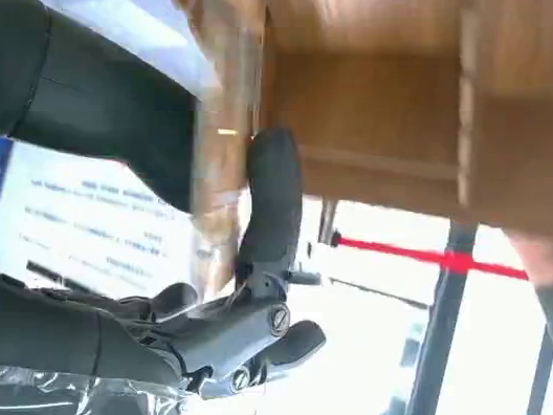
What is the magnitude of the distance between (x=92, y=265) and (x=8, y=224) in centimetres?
117.8

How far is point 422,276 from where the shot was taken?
3.255 metres

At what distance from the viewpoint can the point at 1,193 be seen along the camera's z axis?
4.109 m

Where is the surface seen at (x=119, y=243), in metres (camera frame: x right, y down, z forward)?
(-1.214, 0.279, 3.427)

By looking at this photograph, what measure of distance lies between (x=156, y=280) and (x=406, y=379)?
1.898 m

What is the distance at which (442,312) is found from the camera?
3.094m

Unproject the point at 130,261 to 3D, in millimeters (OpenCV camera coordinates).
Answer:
(-1107, 408, 3352)

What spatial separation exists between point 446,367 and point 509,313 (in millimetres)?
530

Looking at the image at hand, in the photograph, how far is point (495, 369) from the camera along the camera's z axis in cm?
294.7

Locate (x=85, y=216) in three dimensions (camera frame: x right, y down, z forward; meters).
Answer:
(-1.573, 0.073, 3.621)

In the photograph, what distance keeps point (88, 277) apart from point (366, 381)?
7.440 ft

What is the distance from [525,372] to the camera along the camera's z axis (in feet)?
9.433

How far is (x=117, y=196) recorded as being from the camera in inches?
138.42

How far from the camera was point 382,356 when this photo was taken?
10.770 feet

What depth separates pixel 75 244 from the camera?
3614 mm

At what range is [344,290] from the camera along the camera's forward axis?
3.483 m
